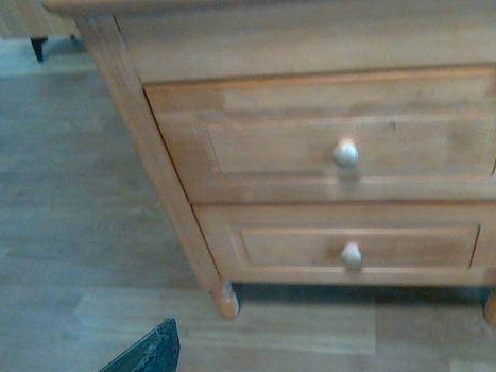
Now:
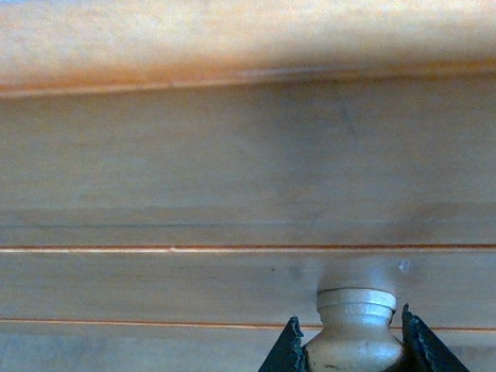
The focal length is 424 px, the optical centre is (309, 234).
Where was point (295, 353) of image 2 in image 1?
on the gripper
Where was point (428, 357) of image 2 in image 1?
on the gripper
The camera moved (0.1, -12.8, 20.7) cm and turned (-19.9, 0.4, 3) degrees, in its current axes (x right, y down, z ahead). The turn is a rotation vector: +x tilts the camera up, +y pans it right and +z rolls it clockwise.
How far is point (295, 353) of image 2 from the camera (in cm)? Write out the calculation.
Same point in image 1: it moves with the camera, so can't triangulate
Depth: about 8.0 cm
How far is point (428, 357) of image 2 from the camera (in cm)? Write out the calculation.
Same point in image 1: it moves with the camera, so can't triangulate
Depth: about 7.9 cm
